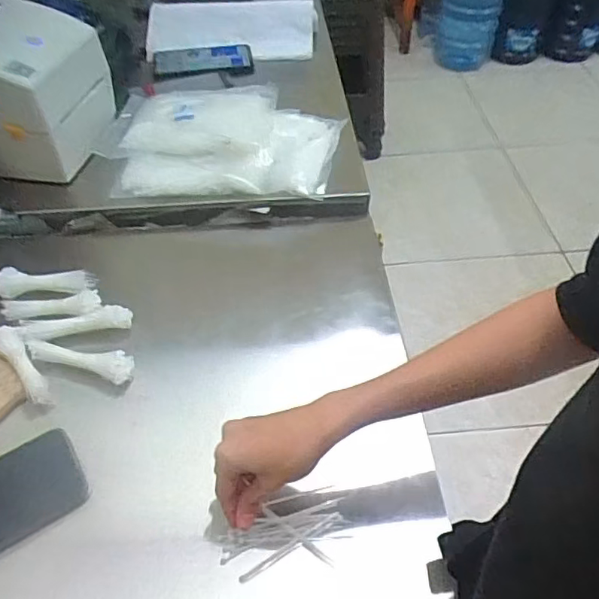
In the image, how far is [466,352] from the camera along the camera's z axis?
39.0cm

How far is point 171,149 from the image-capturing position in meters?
0.765

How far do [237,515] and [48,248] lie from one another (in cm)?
50.2

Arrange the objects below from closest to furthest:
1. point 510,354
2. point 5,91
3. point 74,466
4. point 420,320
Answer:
1. point 510,354
2. point 74,466
3. point 5,91
4. point 420,320

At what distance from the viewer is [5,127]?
0.693 meters

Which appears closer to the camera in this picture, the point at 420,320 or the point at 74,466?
the point at 74,466

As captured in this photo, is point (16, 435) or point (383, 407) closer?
point (383, 407)

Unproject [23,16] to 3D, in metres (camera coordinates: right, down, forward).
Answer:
(-0.392, -0.402, 0.770)

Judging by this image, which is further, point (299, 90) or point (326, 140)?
point (299, 90)

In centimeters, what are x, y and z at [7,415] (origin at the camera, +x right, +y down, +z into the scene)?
(-29.5, 11.7, 54.7)

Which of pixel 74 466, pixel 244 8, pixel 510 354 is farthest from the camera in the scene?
pixel 244 8

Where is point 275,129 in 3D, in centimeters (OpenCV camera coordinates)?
(-3.5, -24.0, 76.5)

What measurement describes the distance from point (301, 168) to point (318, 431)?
0.450 meters

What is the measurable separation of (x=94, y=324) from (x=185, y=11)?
825mm

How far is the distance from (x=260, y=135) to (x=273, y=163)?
44mm

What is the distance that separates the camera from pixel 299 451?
398 millimetres

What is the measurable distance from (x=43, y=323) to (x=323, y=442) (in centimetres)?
36.8

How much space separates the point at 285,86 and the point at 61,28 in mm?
479

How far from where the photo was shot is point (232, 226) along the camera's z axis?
2.455 feet

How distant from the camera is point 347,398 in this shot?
1.342 feet

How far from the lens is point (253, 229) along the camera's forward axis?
75.0 cm

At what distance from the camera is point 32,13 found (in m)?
0.770

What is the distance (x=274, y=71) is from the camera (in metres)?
1.075
